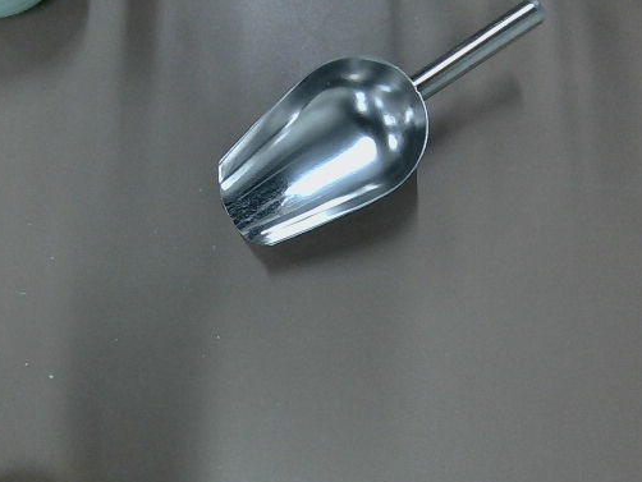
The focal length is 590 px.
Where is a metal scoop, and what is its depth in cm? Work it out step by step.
Location: (343, 138)
Opposite edges: (356, 57), (415, 168)
Size in the image = sqrt((415 - 356)^2 + (168 - 57)^2) = 126 px
Actual size ≈ 8.3 cm
Depth = focal length * actual size / size in the image = 590 * 8.3 / 126 = 38.9 cm
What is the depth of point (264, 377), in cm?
40.2
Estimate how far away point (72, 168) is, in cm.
42.7
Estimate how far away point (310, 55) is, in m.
0.433
